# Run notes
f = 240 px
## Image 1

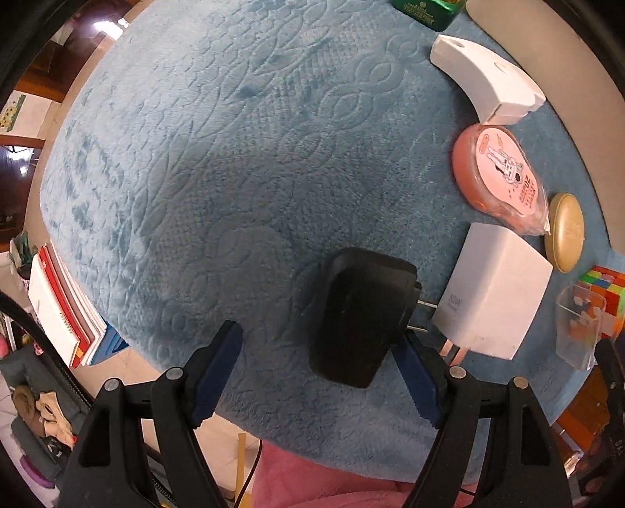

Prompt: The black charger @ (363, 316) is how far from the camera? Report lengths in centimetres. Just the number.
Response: 12.1

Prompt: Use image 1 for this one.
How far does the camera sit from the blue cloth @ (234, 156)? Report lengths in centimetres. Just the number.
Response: 14.4

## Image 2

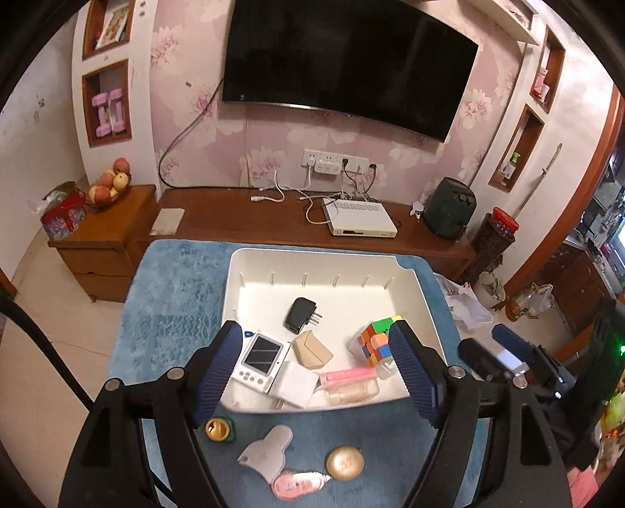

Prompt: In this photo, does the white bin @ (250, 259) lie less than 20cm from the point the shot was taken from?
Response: No

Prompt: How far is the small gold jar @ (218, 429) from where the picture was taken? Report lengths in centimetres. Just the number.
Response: 22.2

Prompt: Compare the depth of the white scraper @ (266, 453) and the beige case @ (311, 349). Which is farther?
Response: beige case

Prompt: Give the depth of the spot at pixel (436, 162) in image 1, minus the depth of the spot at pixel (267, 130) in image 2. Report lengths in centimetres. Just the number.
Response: -79.5

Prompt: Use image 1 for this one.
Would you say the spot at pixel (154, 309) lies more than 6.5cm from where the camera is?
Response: Yes

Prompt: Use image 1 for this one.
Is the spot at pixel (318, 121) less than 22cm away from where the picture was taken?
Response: Yes

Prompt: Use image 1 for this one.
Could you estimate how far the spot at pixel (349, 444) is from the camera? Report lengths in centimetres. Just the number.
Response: 18.1

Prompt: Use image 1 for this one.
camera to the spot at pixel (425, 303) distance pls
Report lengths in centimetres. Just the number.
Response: 15.7

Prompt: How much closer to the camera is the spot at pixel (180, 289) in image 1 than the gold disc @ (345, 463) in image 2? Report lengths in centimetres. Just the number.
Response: 7.7

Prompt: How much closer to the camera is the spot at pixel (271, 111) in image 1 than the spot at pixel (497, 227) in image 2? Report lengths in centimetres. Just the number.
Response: 93.1

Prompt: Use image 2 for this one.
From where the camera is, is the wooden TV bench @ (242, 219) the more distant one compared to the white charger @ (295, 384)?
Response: Yes

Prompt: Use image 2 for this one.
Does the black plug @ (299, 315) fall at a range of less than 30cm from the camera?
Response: No

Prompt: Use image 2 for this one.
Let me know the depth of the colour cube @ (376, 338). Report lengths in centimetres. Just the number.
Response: 30.2

